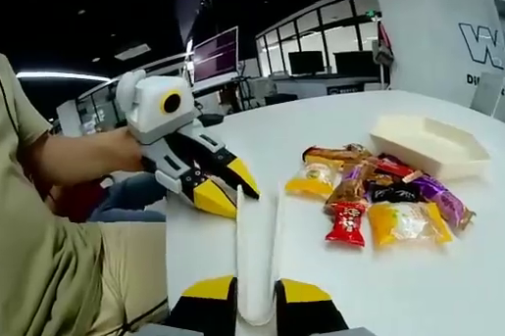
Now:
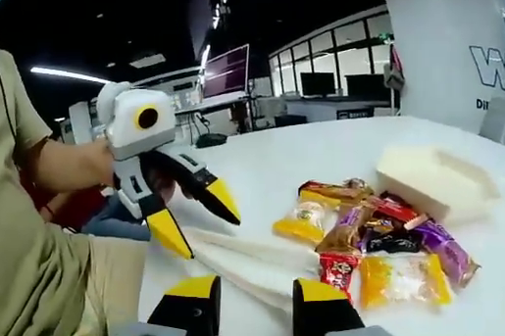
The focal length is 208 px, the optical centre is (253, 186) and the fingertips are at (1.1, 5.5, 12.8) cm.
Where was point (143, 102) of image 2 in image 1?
[167, 88]
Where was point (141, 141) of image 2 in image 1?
[165, 125]
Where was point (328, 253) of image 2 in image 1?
[338, 202]
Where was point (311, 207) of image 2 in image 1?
[317, 167]
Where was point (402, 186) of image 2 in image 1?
[397, 147]
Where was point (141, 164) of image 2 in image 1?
[169, 145]
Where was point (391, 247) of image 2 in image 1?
[393, 197]
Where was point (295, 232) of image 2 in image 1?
[307, 189]
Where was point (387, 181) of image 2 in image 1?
[383, 144]
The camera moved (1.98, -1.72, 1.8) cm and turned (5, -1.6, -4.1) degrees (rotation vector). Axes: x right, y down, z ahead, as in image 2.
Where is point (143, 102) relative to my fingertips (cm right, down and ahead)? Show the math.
Same point in image 1: (167, 88)
Lens distortion: too large to triangulate
Estimated depth: about 16.9 cm
Right of the camera: about -10.6 cm
Down from the camera: about -8.1 cm
From the fingertips = (right, down, depth) - fingertips = (-10.6, -8.1, 16.9) - (1.1, 5.5, 12.8) = (-11.7, -13.6, 4.1) cm
Would closing now pinch that exact spot? no
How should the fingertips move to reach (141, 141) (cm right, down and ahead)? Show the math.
Same point in image 1: (165, 125)
Lens distortion: too large to triangulate
Estimated depth: about 19.0 cm
Right of the camera: about -11.6 cm
Down from the camera: about -4.7 cm
From the fingertips = (right, down, depth) - fingertips = (-11.6, -4.7, 19.0) - (1.1, 5.5, 12.8) = (-12.7, -10.2, 6.2) cm
Would closing now pinch that exact spot? no
